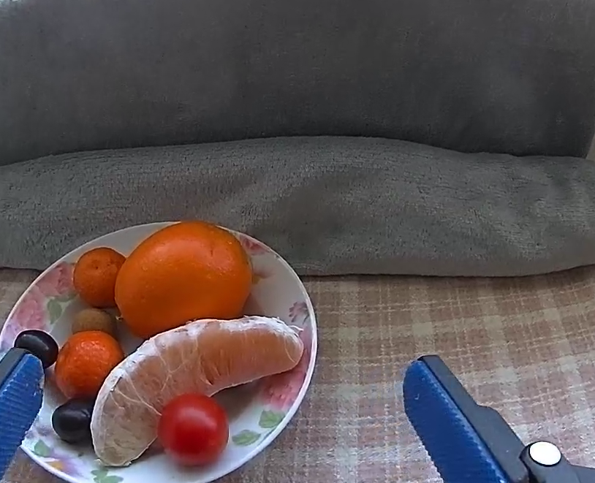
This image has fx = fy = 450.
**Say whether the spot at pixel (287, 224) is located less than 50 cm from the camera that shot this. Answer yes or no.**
Yes

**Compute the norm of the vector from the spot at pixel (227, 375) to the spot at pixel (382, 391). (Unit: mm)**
Around 89 mm.

